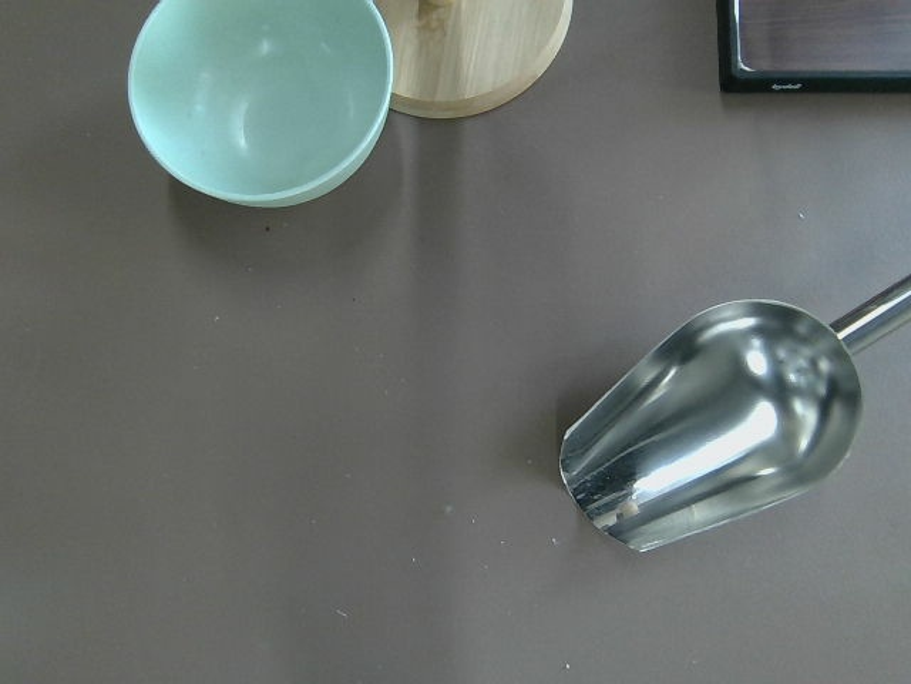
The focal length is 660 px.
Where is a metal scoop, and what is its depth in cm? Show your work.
Position in the image: (713, 426)
Opposite edges: (711, 308), (781, 501)
Apparent span = sqrt((781 - 711)^2 + (501 - 308)^2) = 205 px
Physical span: about 10.4 cm
Distance from the camera = focal length * physical span / apparent span = 660 * 10.4 / 205 = 33.5 cm
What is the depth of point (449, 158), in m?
0.382
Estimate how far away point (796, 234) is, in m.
0.368
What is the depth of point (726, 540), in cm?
34.7
